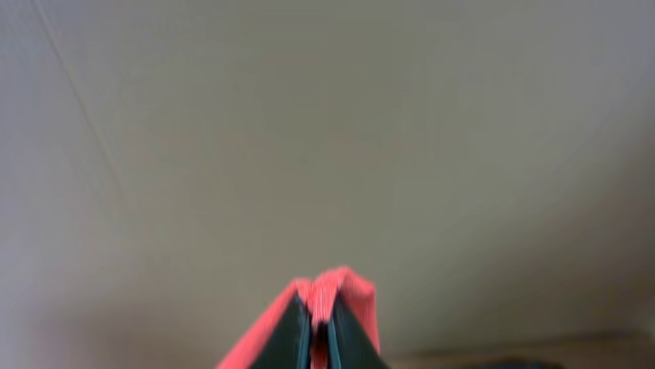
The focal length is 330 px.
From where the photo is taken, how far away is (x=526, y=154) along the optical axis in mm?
368

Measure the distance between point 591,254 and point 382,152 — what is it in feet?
1.140

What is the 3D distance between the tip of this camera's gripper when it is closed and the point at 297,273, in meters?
0.342

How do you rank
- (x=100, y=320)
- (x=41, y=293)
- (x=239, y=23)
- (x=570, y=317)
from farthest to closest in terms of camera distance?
1. (x=570, y=317)
2. (x=100, y=320)
3. (x=41, y=293)
4. (x=239, y=23)

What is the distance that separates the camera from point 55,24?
0.270 m

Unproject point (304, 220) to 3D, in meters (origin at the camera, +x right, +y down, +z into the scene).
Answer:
(-0.023, 0.043, 0.384)

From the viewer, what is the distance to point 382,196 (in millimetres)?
378

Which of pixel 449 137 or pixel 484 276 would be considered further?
pixel 484 276

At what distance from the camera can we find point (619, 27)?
0.303 metres

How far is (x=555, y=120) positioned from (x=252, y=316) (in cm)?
45.0

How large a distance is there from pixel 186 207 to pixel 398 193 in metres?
0.237

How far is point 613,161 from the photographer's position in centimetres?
38.1

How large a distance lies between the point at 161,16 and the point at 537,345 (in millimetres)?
720

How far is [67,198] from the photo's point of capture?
348 millimetres

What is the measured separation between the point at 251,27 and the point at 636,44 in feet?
1.187

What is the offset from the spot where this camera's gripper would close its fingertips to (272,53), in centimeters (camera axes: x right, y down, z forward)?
(-4.6, -15.0, 20.0)

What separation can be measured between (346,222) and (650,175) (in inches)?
14.51

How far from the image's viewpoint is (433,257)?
0.432 meters

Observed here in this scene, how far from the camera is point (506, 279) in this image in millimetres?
468

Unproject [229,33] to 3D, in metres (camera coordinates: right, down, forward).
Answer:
(-0.081, -0.129, 0.284)

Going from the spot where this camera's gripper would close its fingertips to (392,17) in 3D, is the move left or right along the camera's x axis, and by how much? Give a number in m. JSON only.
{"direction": "right", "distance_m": 0.059}

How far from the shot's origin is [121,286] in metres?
0.419

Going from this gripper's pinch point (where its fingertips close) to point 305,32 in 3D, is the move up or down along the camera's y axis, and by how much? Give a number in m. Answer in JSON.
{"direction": "up", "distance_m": 0.166}

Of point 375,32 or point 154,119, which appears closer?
point 375,32

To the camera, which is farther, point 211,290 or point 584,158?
point 211,290

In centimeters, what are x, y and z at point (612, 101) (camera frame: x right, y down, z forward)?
(30.1, -8.5, 34.3)

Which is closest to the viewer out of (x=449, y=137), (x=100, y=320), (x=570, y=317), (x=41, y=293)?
(x=449, y=137)
